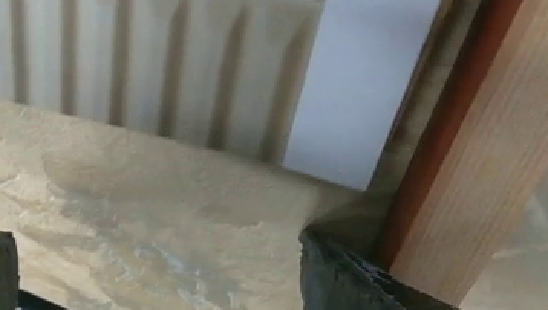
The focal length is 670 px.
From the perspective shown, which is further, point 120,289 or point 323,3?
point 120,289

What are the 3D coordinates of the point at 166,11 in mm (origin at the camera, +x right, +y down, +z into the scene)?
(-19, -25, 115)

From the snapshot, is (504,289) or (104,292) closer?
(504,289)

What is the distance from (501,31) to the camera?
0.105 m

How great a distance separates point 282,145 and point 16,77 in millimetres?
56

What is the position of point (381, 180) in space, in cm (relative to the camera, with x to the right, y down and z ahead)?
(2.1, 0.5, 13.7)

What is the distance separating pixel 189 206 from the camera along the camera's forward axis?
0.153 metres

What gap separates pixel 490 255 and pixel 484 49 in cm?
4.5

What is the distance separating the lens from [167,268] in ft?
0.560

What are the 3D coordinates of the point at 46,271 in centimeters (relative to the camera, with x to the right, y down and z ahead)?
(-6.5, 3.3, 18.4)

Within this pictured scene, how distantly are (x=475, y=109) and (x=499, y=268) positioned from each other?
49 millimetres

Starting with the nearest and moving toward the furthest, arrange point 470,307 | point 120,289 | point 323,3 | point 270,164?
1. point 323,3
2. point 270,164
3. point 470,307
4. point 120,289

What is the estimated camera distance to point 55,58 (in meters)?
0.125

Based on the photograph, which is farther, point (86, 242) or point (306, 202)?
point (86, 242)

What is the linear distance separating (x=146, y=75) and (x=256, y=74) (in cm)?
2.1

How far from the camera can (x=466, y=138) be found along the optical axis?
11.7 centimetres

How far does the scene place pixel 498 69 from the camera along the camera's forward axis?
0.108 metres

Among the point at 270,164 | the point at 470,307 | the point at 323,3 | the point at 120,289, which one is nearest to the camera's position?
the point at 323,3

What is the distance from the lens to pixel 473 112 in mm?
114

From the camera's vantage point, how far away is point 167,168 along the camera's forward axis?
0.146 meters

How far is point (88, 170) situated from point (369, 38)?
0.074 meters

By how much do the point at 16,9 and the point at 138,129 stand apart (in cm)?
3.4

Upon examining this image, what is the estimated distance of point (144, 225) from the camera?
161mm
